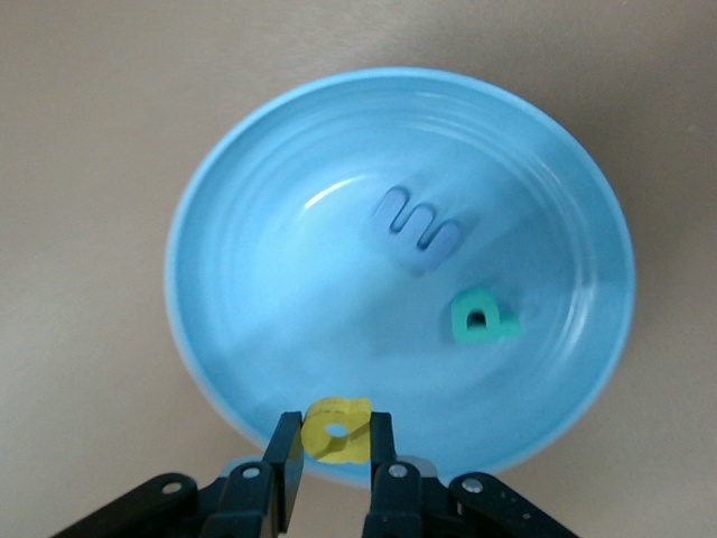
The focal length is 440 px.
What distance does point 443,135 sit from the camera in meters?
0.170

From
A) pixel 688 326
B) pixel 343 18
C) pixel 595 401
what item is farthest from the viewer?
pixel 595 401

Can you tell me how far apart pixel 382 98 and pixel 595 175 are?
0.083 metres

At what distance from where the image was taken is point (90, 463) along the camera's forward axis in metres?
0.280

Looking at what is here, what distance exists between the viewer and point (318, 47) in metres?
0.174

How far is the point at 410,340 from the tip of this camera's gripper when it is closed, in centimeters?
6.6

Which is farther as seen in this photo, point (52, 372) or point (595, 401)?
point (52, 372)

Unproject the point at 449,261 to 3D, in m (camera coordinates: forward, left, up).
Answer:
(0.195, -0.039, 0.005)

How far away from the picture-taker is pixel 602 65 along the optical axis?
0.546ft

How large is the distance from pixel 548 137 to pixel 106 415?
0.281m

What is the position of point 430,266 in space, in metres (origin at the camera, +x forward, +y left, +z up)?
(0.196, -0.031, 0.003)

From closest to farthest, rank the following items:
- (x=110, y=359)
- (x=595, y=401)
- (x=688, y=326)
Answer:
(x=688, y=326), (x=595, y=401), (x=110, y=359)

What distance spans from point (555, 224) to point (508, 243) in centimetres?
2.0

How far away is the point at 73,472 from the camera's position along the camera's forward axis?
0.285m

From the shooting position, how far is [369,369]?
8.68 inches

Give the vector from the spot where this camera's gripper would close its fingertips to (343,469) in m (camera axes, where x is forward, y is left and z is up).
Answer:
(0.062, -0.001, -0.040)

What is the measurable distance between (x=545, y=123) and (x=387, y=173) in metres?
0.062

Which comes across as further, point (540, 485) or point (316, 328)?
point (540, 485)

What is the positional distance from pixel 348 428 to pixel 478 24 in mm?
158

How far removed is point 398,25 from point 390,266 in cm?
9.8

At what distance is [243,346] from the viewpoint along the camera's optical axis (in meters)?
0.216

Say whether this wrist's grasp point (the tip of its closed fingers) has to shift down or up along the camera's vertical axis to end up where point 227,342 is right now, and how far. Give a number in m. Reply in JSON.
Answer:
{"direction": "up", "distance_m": 0.029}

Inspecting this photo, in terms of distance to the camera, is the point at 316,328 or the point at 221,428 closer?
the point at 316,328

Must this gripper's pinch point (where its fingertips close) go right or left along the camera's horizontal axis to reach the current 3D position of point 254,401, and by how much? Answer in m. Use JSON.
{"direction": "left", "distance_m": 0.044}

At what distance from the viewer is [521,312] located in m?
0.200

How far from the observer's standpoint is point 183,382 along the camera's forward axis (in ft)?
0.809

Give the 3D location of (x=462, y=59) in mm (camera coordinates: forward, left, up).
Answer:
(170, -40, 84)
